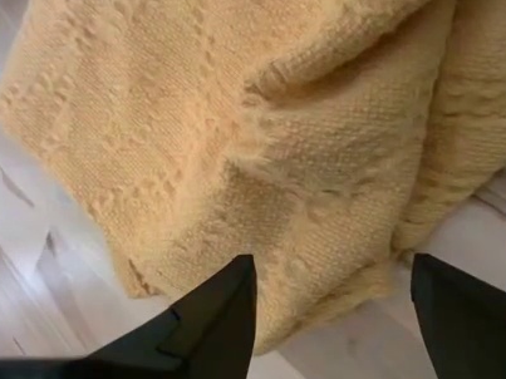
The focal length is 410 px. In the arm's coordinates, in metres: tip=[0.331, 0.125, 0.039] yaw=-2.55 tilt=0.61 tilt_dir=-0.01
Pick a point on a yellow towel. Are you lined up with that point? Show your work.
Yellow towel: at (266, 117)
Spot straight below the gripper: (378, 258)
Gap right in the picture ≈ -0.023 m
Gap up in the picture ≈ 0.044 m
Picture right, in the arm's axes = (cos(yaw), sin(yaw)) = (cos(-2.55), sin(-2.55)) = (-0.830, -0.558)
Picture up, in the arm's axes = (-sin(yaw), cos(yaw)) = (0.558, -0.830)
Move = gap right × picture right + gap up × picture up = -0.023 × (-0.830, -0.558) + 0.044 × (0.558, -0.830) = (0.044, -0.024) m
Target = tip + move = (0.331, 0.125) + (0.044, -0.024) = (0.375, 0.101) m
Distance to move = √(0.044² + (-0.024)²) = 0.050 m
Lined up (within 0.02 m)? 0.050 ≥ 0.02, so no
